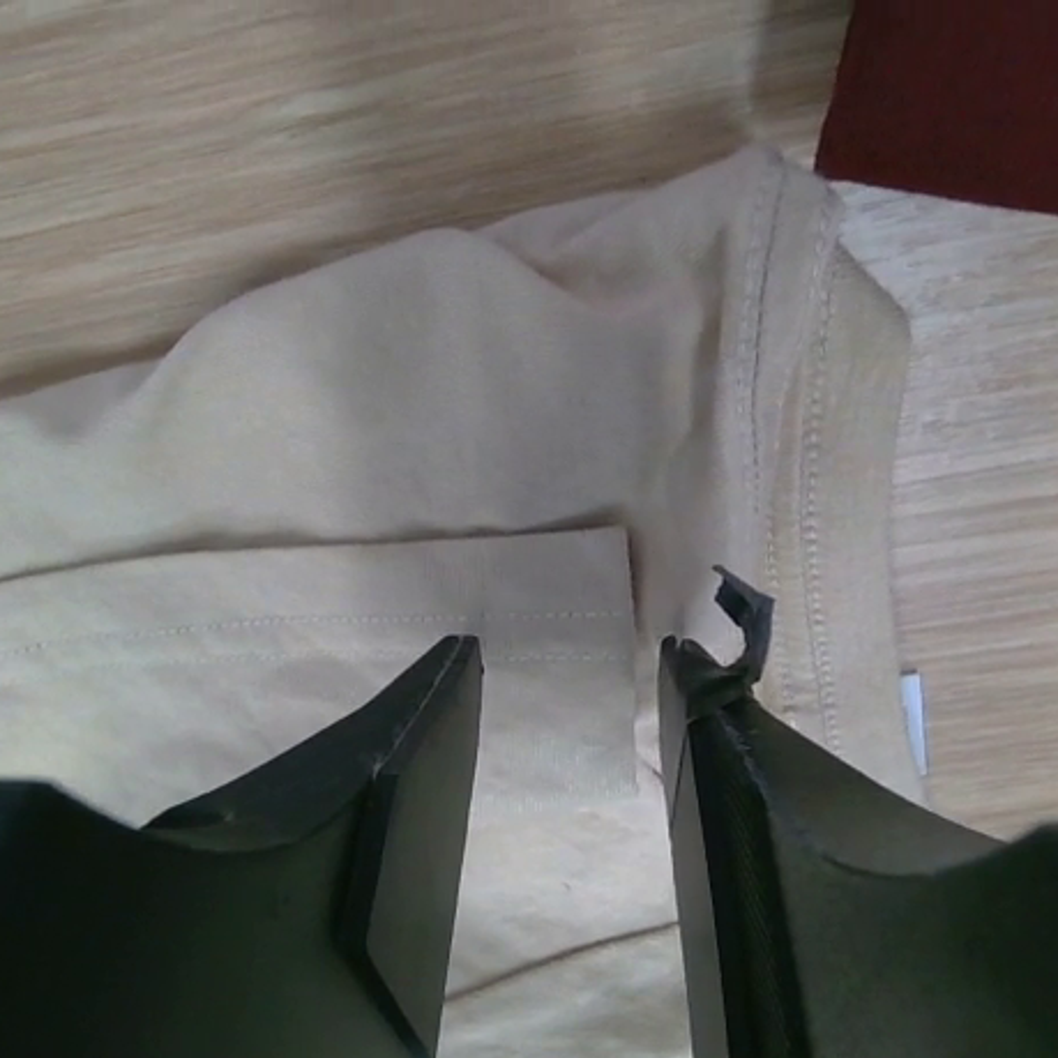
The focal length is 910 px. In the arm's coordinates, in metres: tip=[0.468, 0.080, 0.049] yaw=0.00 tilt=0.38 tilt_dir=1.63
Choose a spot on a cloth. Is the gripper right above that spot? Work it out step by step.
Cloth: at (130, 577)
Going straight down, the gripper lands at: (568, 607)
Gap right in the picture ≈ -0.084 m
Gap up in the picture ≈ 0.001 m
Picture right, in the arm's axes = (cos(yaw), sin(yaw)) = (cos(0.00), sin(0.00)) = (1.000, 0.000)
Picture up, in the arm's axes = (-sin(yaw), cos(yaw)) = (0.000, 1.000)
Move = gap right × picture right + gap up × picture up = -0.084 × (1.000, 0.000) + 0.001 × (0.000, 1.000) = (-0.084, 0.001) m
New position = tip + move = (0.468, 0.080) + (-0.084, 0.001) = (0.384, 0.081) m
Distance to move = √((-0.084)² + 0.001²) = 0.084 m
Lined up (within 0.02 m)? 0.084 ≥ 0.02, so no
